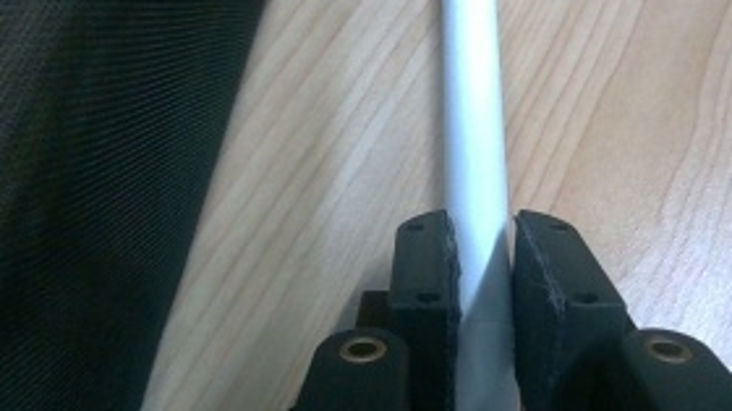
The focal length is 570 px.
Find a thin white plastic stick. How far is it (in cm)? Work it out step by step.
Location: (471, 126)
Endpoints: (452, 215), (509, 213)
Size in pixels = sqrt((509 - 452)^2 + (215 - 213)^2) = 57 px
True size: about 1.0 cm
Distance = focal length * true size / size in pixels = 570 * 1.0 / 57 = 10.0 cm
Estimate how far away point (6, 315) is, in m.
0.078
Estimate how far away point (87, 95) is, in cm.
8.6
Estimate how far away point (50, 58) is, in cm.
7.8
